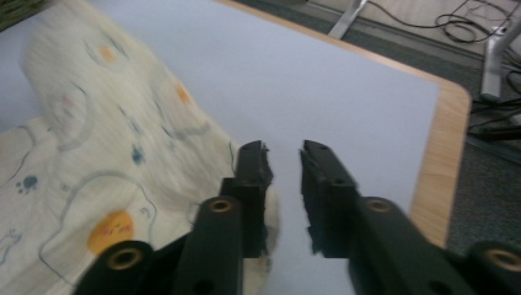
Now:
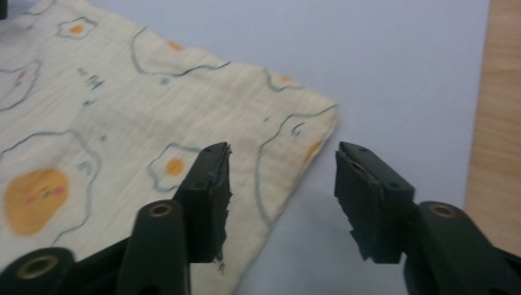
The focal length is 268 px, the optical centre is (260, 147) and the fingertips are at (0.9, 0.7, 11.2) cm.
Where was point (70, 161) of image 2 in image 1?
[135, 206]
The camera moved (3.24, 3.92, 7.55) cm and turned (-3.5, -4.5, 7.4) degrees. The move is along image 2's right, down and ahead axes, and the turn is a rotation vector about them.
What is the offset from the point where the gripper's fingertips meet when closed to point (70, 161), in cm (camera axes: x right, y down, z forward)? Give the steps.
Same point in image 1: (135, 206)
Lens distortion: small
With the camera's turn undone = (135, 206) rotated by (3.5, 4.5, -7.4) degrees = (168, 201)
Parallax in x = 168 − 70 = 98 px
Pixels from centre = 168 − 260 = -92 px
Depth = (focal length × move right − pixels from centre × move ahead) / parallax = (268 × 3.24 − (-92) × 7.55) / 98 = (868.32 − (-694.6)) / 98 = 1562.92 / 98 = 15.9 cm
Right of the camera = (x − centre x) × depth / focal length = (70 − 260) × 15.9 / 268 = -11.3 cm
Down from the camera = (y − centre y) × depth / focal length = (161 − 147) × 15.9 / 268 = 0.8 cm
From the fingertips = (right, down, depth) − fingertips = (-11.3, 0.8, 15.9) − (0.9, 0.7, 11.2) = (-12.2, 0.1, 4.7) cm
Would closing now pinch that exact spot? no
